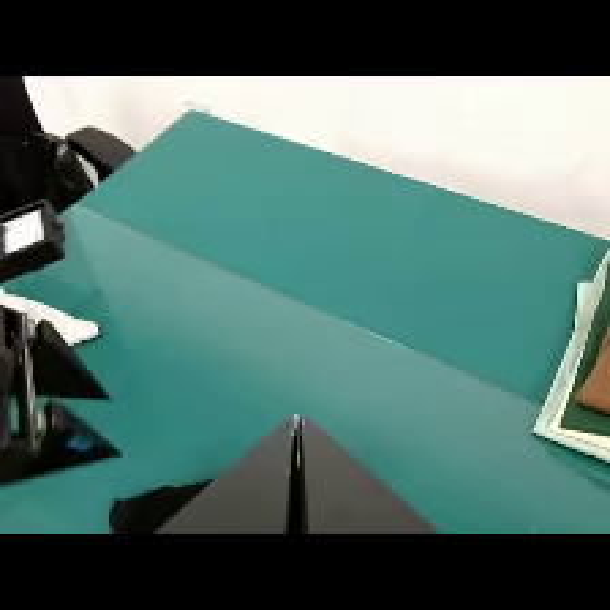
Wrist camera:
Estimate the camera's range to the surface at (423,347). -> 29.4 inches
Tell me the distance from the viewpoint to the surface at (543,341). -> 28.9 inches
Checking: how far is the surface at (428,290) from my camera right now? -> 31.5 inches
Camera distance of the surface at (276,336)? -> 30.7 inches
